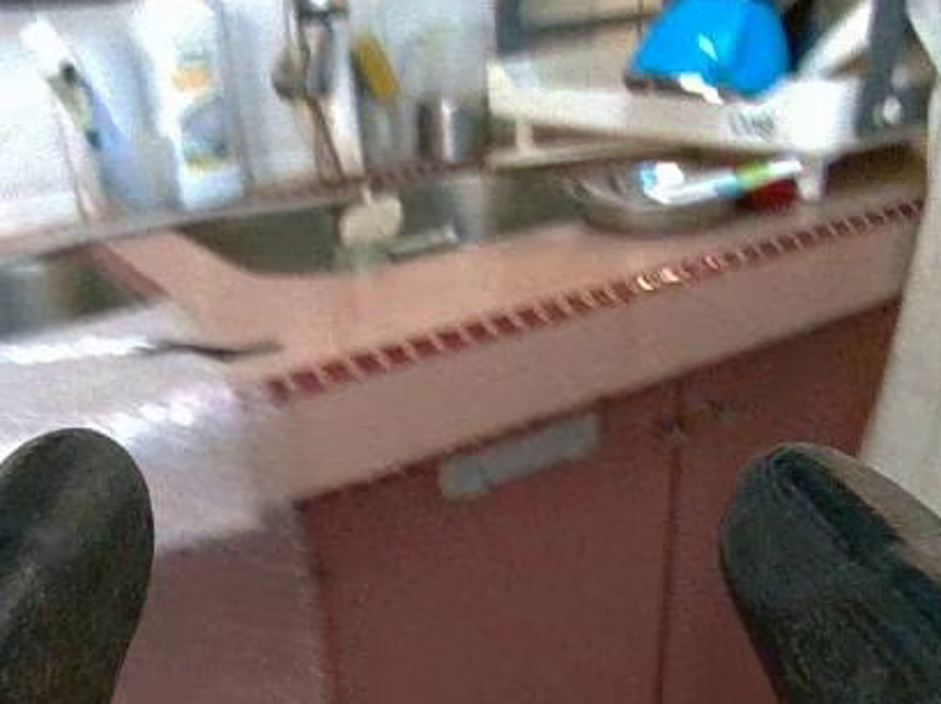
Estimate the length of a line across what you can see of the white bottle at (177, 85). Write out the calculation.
Actual size ≈ 7.7 cm
Opposite edges: (148, 92), (225, 75)
Size in the image = √((225 − 148)² + (92 − 75)²) = 79 px
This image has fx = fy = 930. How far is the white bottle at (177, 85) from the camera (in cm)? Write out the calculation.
Depth = focal length × actual size ÷ size in the image = 930 × 7.7 ÷ 79 = 90.6 cm
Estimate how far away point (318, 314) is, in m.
0.63
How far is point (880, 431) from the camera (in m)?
0.80
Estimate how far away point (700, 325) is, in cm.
66.7
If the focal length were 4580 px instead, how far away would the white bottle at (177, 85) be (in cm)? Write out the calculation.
Depth = focal length × actual size ÷ size in the image = 4580 × 7.7 ÷ 79 = 446.4 cm
